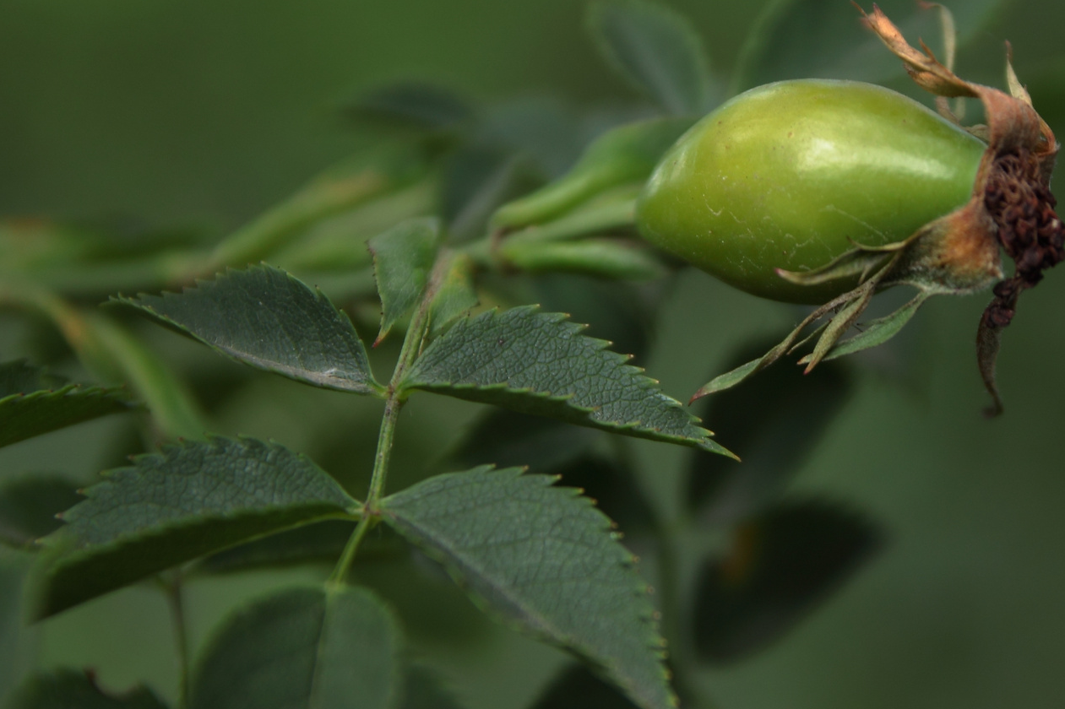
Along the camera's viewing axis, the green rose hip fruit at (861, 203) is 7 centimeters out.
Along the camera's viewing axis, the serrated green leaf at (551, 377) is 7 centimeters out.
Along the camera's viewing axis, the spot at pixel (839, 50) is 10 centimeters out.
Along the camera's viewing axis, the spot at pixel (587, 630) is 6 centimeters out.
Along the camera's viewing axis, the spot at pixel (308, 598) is 7 centimeters out.
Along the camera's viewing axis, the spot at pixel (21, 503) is 8 centimeters out.
